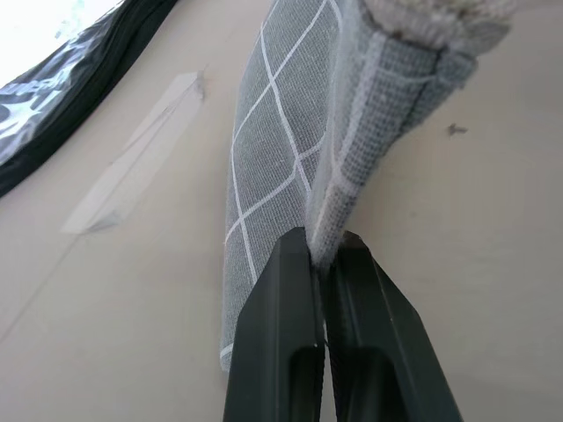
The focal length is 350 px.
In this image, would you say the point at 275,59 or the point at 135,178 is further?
the point at 135,178

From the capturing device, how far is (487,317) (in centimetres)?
10.9

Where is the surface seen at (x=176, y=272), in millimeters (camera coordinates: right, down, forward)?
(-53, 30, 173)

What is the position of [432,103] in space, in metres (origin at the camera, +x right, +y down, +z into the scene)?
(0.027, -0.020, 0.062)

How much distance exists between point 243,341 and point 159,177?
0.194 meters

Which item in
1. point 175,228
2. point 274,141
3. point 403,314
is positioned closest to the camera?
point 403,314

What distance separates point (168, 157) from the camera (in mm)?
244

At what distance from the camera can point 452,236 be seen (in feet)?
0.427

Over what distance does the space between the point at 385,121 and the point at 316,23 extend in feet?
0.287

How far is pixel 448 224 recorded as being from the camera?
0.440ft

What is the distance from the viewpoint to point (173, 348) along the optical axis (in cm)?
14.8

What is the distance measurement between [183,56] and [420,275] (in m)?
0.326

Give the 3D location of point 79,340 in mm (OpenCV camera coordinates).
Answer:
(-101, 64, 172)

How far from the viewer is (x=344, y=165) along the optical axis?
0.063 meters

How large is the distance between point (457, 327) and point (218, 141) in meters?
0.178

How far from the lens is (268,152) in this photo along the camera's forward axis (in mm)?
142

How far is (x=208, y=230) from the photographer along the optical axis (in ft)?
0.599

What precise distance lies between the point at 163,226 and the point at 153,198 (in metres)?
0.031

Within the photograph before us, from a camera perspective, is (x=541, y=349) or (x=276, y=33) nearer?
(x=541, y=349)

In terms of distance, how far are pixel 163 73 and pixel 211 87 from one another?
0.092 m

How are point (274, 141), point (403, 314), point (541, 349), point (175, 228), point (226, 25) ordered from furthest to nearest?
1. point (226, 25)
2. point (175, 228)
3. point (274, 141)
4. point (541, 349)
5. point (403, 314)

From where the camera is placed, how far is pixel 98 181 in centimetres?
26.3
